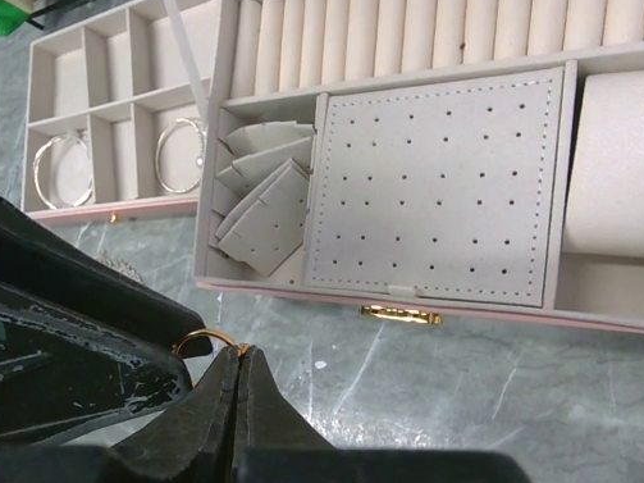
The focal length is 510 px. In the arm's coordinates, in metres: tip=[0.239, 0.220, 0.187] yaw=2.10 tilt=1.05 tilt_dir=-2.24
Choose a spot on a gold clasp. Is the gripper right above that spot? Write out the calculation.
Gold clasp: at (401, 314)
Going straight down, the gripper lands at: (241, 360)
Gap right in the image ~ 0.014 m
Gap up in the image ~ 0.016 m
Image right, in the arm's axes = (cos(yaw), sin(yaw)) = (cos(2.10), sin(2.10)) = (-0.505, 0.863)
Image up, in the arm's axes = (-sin(yaw), cos(yaw)) = (-0.863, -0.505)
Move = gap right * image right + gap up * image up = 0.014 * (-0.505, 0.863) + 0.016 * (-0.863, -0.505) = (-0.021, 0.004) m
Goal = tip + move = (0.239, 0.220) + (-0.021, 0.004) = (0.218, 0.224) m
Length of the move = sqrt((-0.021)**2 + 0.004**2) = 0.021 m
Lined up (within 0.02 m)? 0.021 >= 0.02, so no
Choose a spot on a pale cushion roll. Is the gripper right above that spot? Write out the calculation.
Pale cushion roll: at (450, 24)
Going straight down, the gripper lands at: (241, 360)
Gap right in the image ~ 0.038 m
Gap up in the image ~ 0.147 m
Image right, in the arm's axes = (cos(yaw), sin(yaw)) = (cos(2.10), sin(2.10)) = (-0.505, 0.863)
Image up, in the arm's axes = (-sin(yaw), cos(yaw)) = (-0.863, -0.505)
Move = gap right * image right + gap up * image up = 0.038 * (-0.505, 0.863) + 0.147 * (-0.863, -0.505) = (-0.146, -0.041) m
Goal = tip + move = (0.239, 0.220) + (-0.146, -0.041) = (0.093, 0.179) m
Length of the move = sqrt((-0.146)**2 + (-0.041)**2) = 0.152 m
Lined up (within 0.02 m)? 0.152 >= 0.02, so no
